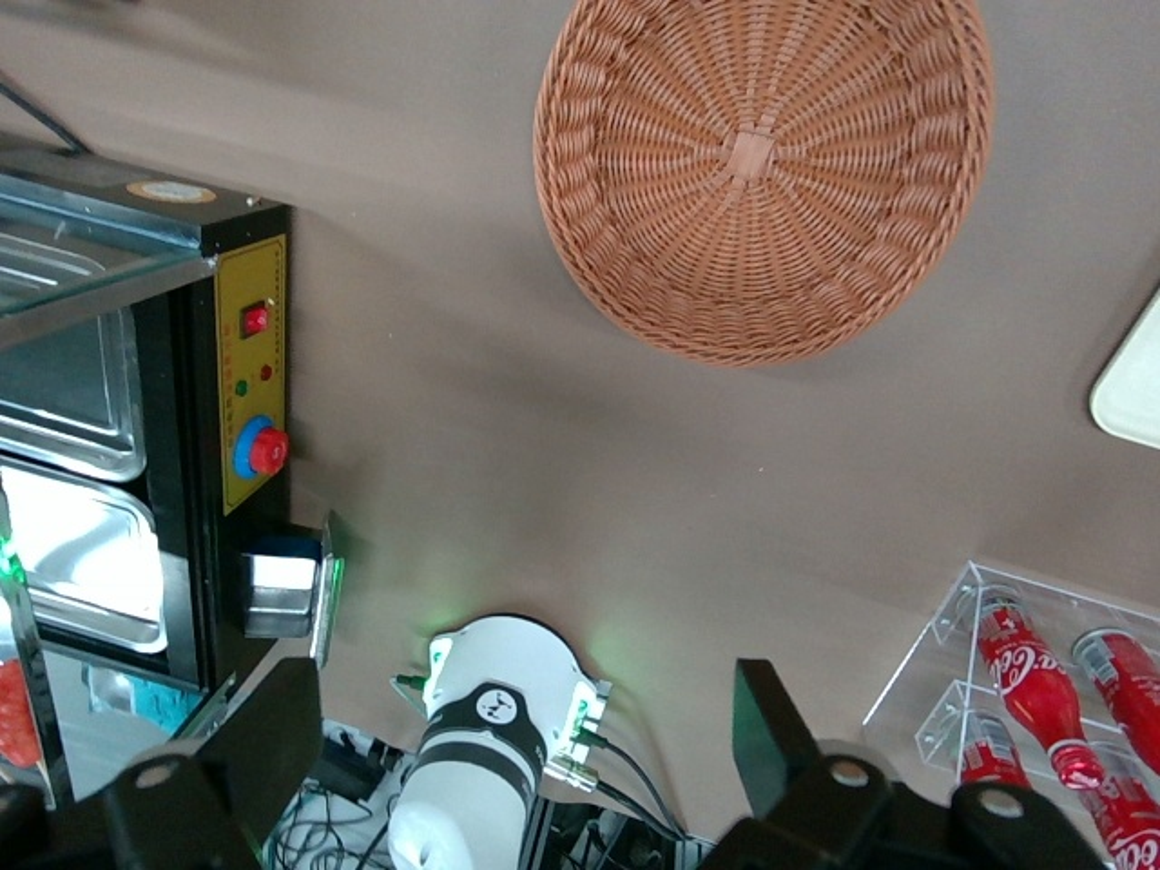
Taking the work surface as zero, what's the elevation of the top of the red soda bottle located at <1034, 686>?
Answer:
18.0 cm
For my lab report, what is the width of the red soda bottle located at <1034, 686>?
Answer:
5.1 cm
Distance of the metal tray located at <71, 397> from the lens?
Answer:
57.5 cm
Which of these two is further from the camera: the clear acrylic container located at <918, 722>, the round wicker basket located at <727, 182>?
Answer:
the clear acrylic container
